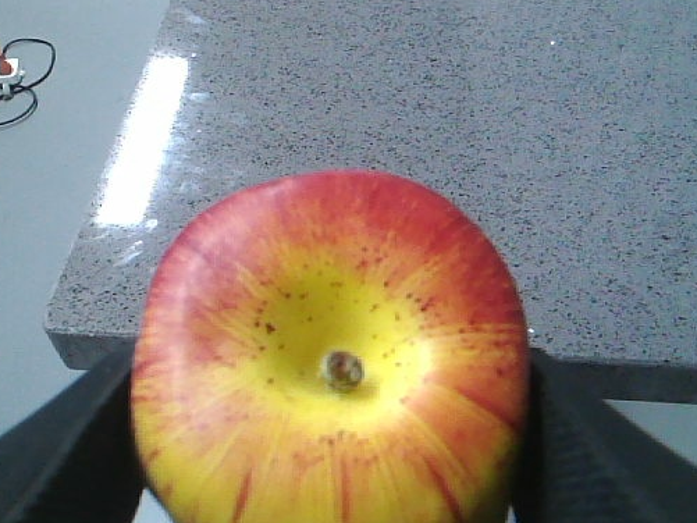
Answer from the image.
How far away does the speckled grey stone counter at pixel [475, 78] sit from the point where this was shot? around 49.6 cm
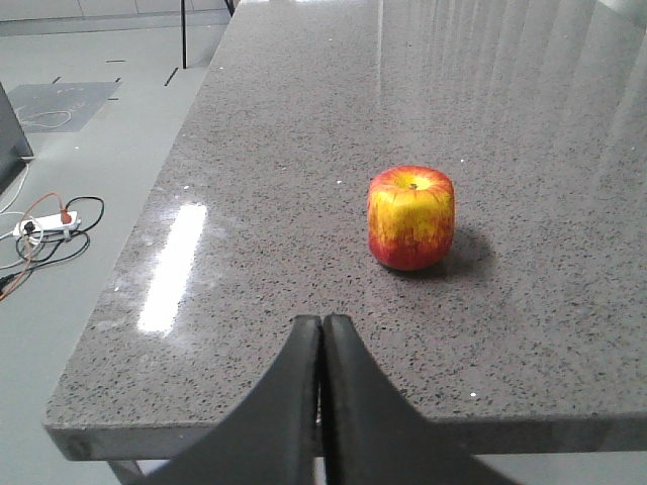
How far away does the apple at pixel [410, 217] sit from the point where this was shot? around 34.0 cm
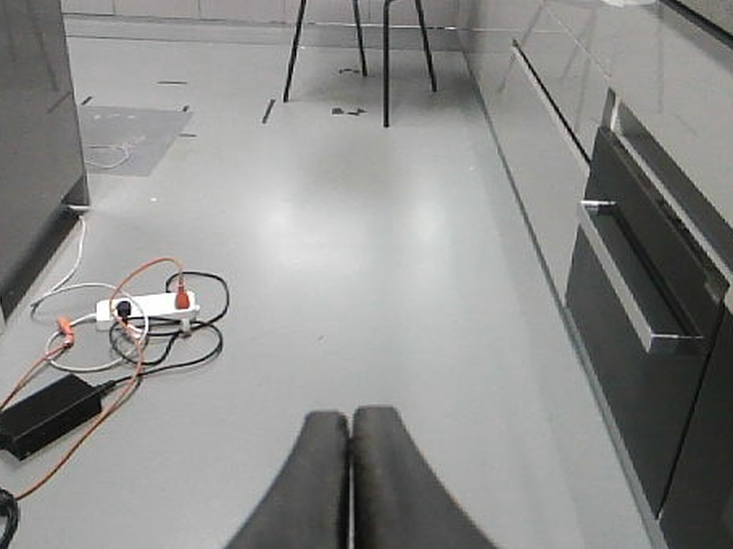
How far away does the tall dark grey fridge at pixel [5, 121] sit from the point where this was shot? around 175.2 cm
